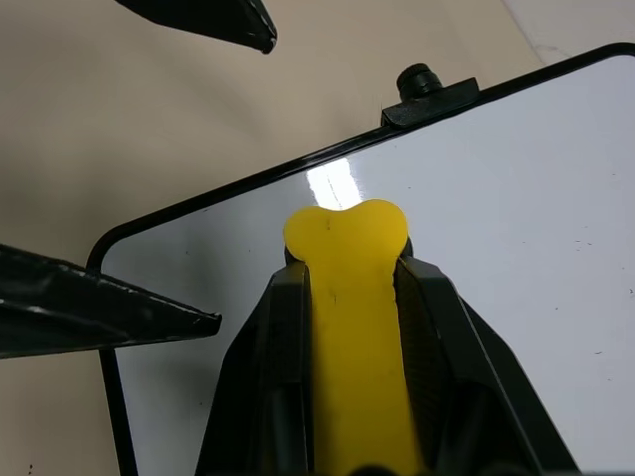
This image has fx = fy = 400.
does the eraser at <348, 239> sit further than 0.057 metres away from the lens
Yes or no?
yes
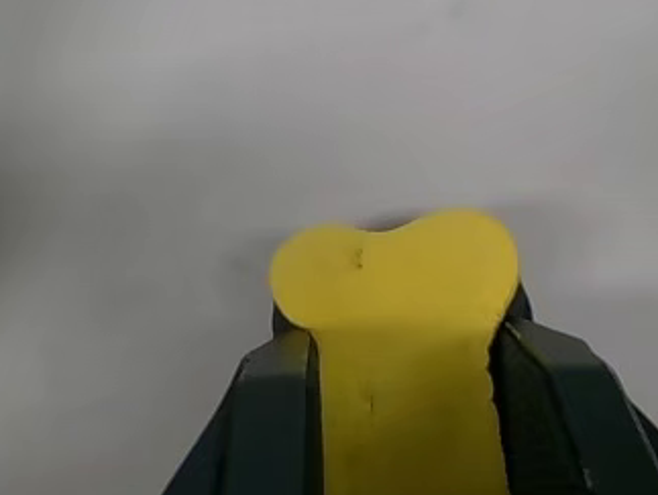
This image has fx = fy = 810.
does the eraser at <400, 322> sit further than 0.058 metres away from the lens
Yes or no?
yes
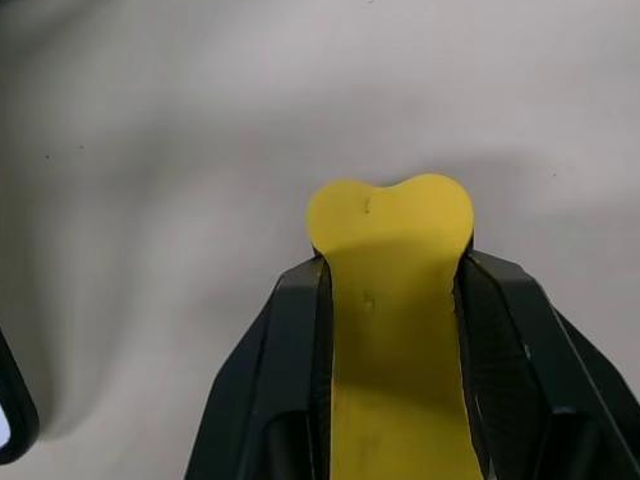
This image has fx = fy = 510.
does the spot at pixel <417, 455> sit further than 0.04 metres away from the lens
Yes or no?
yes
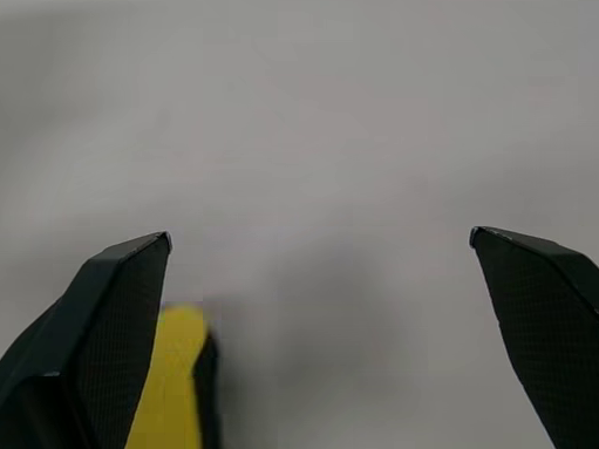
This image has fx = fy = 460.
does the spot at pixel <542, 312> sit further than 0.2 metres away from the lens
Yes or no?
no
